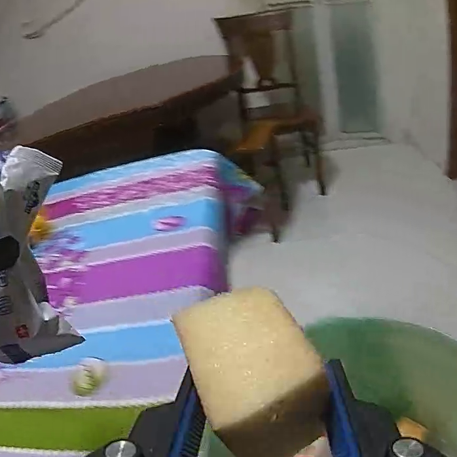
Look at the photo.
Query: On which side should I place a label so it stays clear of the green basin @ <410, 370>, right or left?
(A) left
(B) right
Result: (A)
Query: If the wrist turned the camera toward the green basin @ <410, 370>, would it be turning right or left?
(A) right
(B) left
Result: (A)
